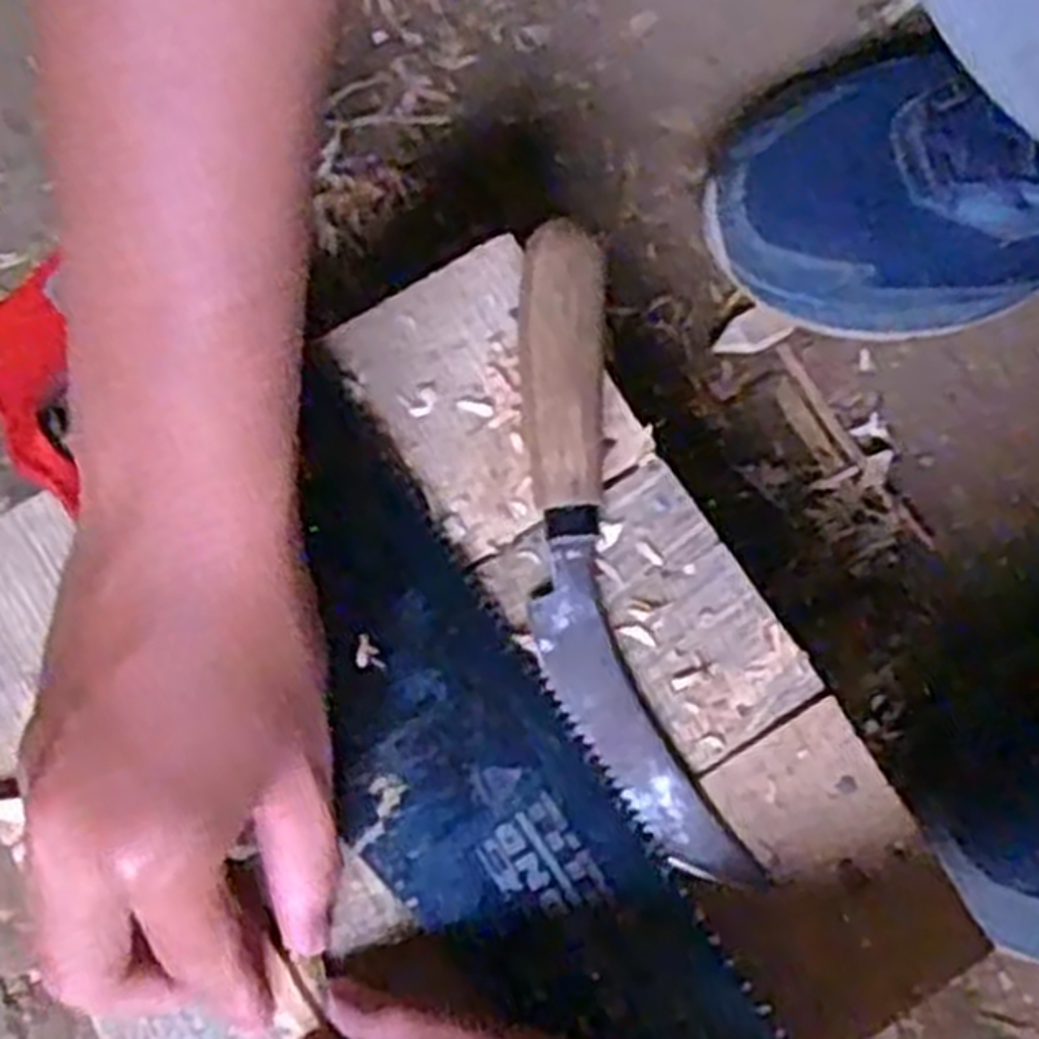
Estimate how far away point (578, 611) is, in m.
0.38
